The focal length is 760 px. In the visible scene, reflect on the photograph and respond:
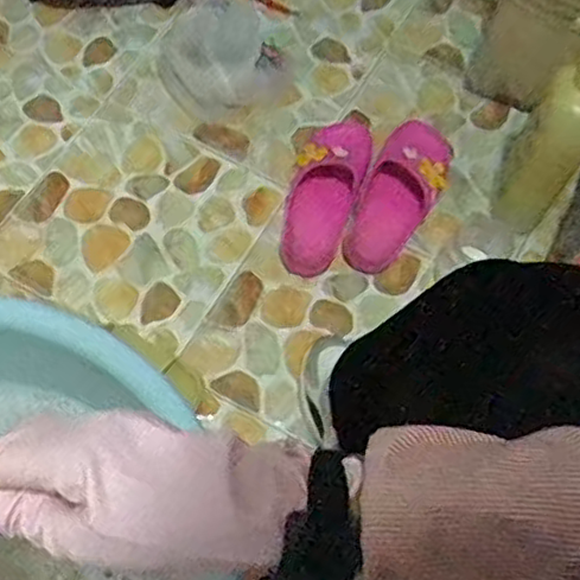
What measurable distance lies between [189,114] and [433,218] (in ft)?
1.200

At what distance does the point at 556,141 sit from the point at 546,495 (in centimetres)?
61.8

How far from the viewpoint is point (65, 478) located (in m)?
0.340

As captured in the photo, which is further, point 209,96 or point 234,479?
point 209,96

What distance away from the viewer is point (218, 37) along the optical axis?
3.371 ft

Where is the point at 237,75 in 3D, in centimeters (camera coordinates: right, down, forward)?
(-7.2, -29.0, 104.3)

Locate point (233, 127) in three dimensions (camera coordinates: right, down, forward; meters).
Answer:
(-0.079, -0.222, 1.050)

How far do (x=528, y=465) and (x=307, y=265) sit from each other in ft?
2.034

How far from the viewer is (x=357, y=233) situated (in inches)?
37.68

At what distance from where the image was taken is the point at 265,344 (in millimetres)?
907

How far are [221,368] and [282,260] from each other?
0.534 ft

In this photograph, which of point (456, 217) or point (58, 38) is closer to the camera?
point (456, 217)

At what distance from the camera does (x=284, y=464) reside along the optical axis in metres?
0.355

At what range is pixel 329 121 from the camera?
1.043 metres

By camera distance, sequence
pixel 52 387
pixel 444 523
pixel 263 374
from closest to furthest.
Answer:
1. pixel 444 523
2. pixel 52 387
3. pixel 263 374

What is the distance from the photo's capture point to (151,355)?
879 mm

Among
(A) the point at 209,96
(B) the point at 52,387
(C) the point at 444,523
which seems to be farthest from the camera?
(A) the point at 209,96

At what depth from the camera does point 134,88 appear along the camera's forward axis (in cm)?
106.9

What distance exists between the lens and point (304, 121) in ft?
3.423

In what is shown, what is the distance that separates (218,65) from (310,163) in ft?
0.642

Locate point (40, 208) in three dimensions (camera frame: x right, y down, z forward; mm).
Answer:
(-326, -107, 981)

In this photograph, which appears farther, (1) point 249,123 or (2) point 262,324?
(1) point 249,123

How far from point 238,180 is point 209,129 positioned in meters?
0.097
